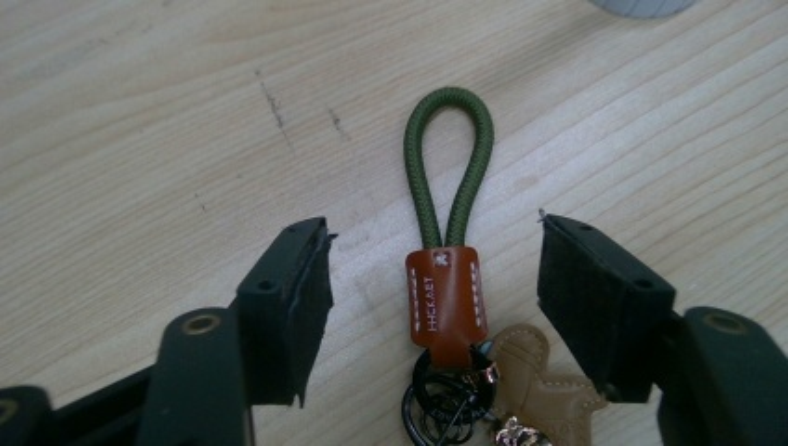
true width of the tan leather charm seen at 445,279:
0.02 metres
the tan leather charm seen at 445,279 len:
0.04 metres
